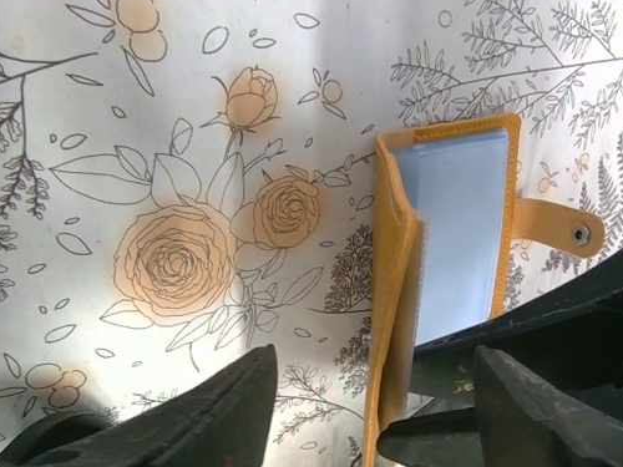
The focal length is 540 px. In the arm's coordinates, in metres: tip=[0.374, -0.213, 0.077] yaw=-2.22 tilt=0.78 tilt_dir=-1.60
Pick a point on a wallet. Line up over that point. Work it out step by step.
Wallet: pixel (450, 219)
Going straight down, the gripper lands at: (266, 282)
Error right in the picture: about 0.087 m
Error up in the picture: about 0.008 m
Picture right, in the arm's axes = (cos(yaw), sin(yaw)) = (cos(-2.22), sin(-2.22)) = (-0.605, -0.797)
Picture up, in the arm's axes = (-sin(yaw), cos(yaw)) = (0.797, -0.605)
Move = error right * picture right + error up * picture up = 0.087 * (-0.605, -0.797) + 0.008 * (0.797, -0.605) = (-0.046, -0.074) m
New position = tip + move = (0.374, -0.213) + (-0.046, -0.074) = (0.328, -0.287) m
Distance to move = sqrt((-0.046)^2 + (-0.074)^2) = 0.087 m
Already lined up (within 0.02 m)? 0.087 >= 0.02, so no
